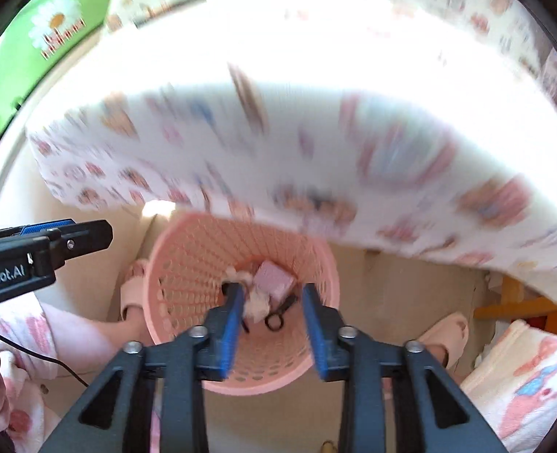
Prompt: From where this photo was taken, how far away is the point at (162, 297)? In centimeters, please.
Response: 26.7 centimeters

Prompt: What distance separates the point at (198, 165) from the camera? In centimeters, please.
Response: 8.7 centimeters

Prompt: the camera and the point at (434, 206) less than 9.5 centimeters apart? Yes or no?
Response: yes

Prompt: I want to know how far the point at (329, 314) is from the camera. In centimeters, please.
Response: 9.0 centimeters

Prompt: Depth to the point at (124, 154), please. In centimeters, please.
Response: 9.7 centimeters

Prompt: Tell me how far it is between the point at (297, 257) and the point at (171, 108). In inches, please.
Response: 12.7 inches

